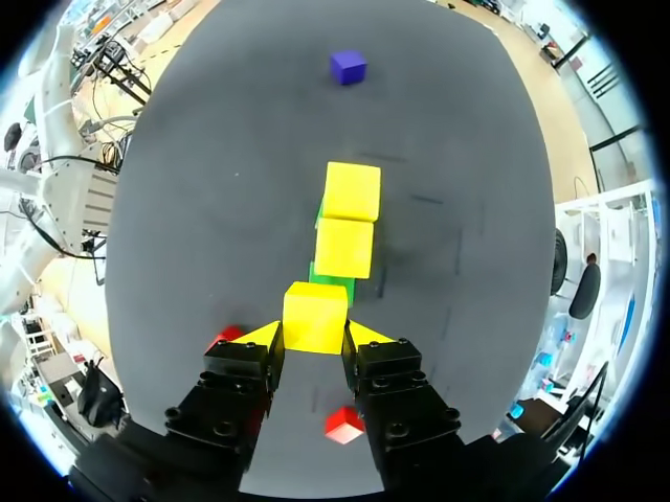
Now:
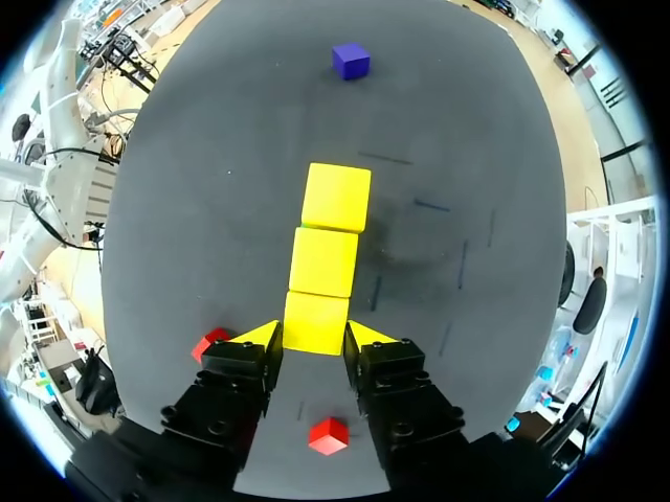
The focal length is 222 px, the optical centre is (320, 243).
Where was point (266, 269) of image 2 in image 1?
[275, 266]
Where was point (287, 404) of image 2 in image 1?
[300, 398]
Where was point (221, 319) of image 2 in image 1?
[232, 318]
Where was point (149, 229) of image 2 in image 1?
[153, 234]
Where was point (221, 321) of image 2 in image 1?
[233, 320]
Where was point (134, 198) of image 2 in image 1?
[136, 204]
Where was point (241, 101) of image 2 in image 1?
[241, 107]
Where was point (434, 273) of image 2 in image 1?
[433, 262]
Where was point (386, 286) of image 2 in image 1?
[389, 275]
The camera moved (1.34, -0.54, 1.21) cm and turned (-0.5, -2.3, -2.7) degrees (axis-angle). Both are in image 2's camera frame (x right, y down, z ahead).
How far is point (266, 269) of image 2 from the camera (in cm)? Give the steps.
Match in image 1: (275, 266)
Lens distortion: small
With the camera's turn undone = (275, 266) rotated by (0.5, 2.3, 2.7) degrees = (283, 262)
Parallax in x = 283 − 266 = 17 px
Pixels from centre = 283 − 320 = -37 px
Depth = (focal length × move right − pixels from centre × move ahead) ÷ parallax = (222 × 1.34 − (-37) × 1.21) ÷ 17 = (297.48 − (-44.77)) ÷ 17 = 342.25 ÷ 17 = 20.1 cm
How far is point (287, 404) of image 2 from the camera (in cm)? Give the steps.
Match in image 1: (300, 398)
Lens distortion: too large to triangulate
Depth by eye ≈ 19.0 cm
